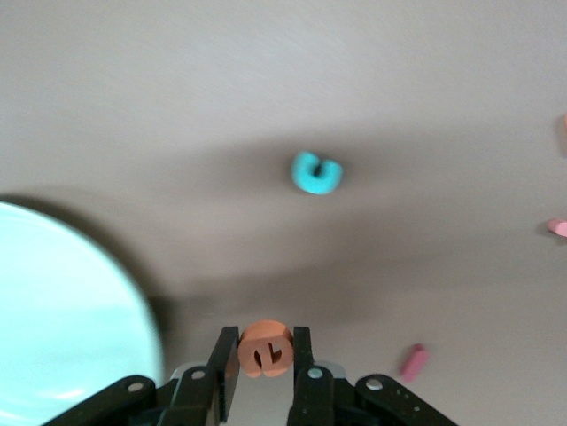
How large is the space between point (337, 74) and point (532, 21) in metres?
0.106

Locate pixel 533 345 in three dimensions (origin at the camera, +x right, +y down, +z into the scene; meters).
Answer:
(0.174, 0.090, 0.239)

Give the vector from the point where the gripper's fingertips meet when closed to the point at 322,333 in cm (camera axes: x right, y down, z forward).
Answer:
(3.5, 1.8, 7.2)

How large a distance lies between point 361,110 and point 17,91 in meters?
0.196

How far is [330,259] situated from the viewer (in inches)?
8.71

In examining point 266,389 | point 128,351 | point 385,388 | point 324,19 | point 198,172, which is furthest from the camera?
point 266,389

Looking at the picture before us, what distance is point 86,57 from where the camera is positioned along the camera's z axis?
188 millimetres

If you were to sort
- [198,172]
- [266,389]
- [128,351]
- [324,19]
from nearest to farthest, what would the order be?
[324,19], [198,172], [128,351], [266,389]

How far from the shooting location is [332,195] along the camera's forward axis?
8.26 inches

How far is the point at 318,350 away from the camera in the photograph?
0.240 metres

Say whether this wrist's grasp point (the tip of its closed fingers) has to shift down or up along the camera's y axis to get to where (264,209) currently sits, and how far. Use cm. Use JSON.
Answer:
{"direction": "up", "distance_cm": 6.7}

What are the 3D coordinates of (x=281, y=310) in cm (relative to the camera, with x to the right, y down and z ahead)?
(-0.3, 6.3, 23.1)

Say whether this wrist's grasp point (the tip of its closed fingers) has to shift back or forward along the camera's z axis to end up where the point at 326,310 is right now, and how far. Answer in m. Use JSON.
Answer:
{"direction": "forward", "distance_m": 0.067}

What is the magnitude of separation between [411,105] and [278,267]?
0.414ft

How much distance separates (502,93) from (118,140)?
223mm

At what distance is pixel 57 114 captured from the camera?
196mm

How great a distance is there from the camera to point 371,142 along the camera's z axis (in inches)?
7.91

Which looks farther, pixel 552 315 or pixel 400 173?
pixel 552 315

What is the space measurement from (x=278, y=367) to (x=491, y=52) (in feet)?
0.653

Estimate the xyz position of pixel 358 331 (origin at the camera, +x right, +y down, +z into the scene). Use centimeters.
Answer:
(5.0, 7.9, 23.6)

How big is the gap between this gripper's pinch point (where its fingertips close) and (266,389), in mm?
105

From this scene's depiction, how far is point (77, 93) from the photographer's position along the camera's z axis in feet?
0.634

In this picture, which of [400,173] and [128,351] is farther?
[128,351]

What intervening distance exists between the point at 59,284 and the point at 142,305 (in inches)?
2.44

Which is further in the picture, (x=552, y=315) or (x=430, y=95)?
(x=552, y=315)

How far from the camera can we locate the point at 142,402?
0.341 ft

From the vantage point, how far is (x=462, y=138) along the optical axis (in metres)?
0.200
